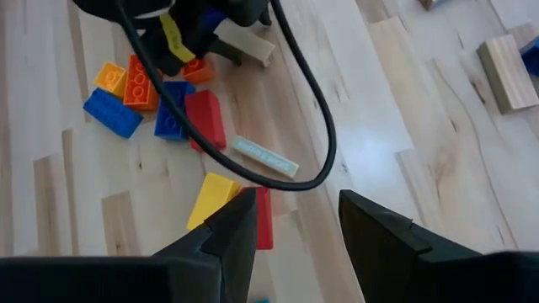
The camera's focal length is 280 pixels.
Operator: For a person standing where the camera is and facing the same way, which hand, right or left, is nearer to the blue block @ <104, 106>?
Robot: left
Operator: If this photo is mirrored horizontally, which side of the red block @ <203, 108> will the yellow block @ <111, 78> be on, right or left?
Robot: right
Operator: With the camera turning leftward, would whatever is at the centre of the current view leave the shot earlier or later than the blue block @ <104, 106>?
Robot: earlier
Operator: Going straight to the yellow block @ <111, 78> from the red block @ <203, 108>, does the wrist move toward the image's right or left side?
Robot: left
